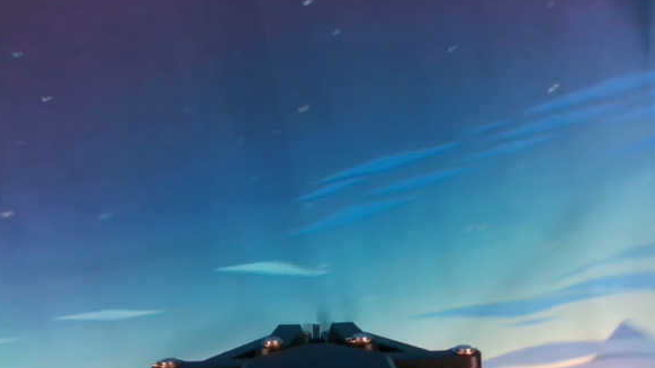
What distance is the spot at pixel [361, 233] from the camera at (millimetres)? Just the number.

300

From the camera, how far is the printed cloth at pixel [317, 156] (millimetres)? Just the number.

293

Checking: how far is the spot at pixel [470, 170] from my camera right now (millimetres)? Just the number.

302

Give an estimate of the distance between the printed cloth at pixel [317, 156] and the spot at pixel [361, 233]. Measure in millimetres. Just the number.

52

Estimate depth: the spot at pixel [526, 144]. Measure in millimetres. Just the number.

303

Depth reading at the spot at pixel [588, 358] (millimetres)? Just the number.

318

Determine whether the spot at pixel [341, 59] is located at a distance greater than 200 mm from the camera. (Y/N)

Y

